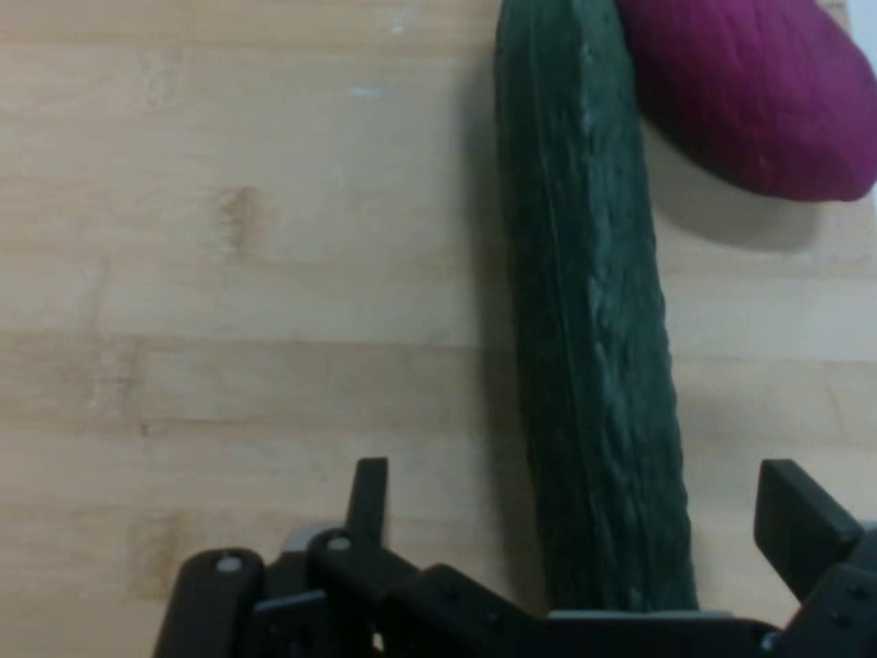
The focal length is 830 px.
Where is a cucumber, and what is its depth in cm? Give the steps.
Location: (598, 396)
Opposite edges: (515, 314), (662, 297)
Size in pixels = sqrt((662 - 515)**2 + (314 - 297)**2) = 148 px
Physical size ~ 3.6 cm
Distance from the camera = focal length * physical size / size in pixels = 830 * 3.6 / 148 = 20.2 cm
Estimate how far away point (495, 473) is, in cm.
22.6
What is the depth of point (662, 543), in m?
0.19
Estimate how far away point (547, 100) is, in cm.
21.2
